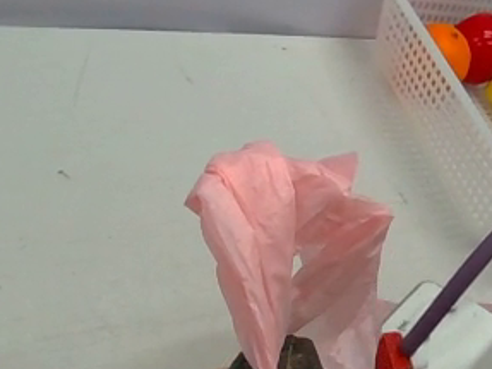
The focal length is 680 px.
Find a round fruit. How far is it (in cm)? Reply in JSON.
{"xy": [460, 48], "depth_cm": 72.3}
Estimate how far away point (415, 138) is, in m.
0.72
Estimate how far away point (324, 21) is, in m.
0.76
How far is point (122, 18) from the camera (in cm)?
65.1
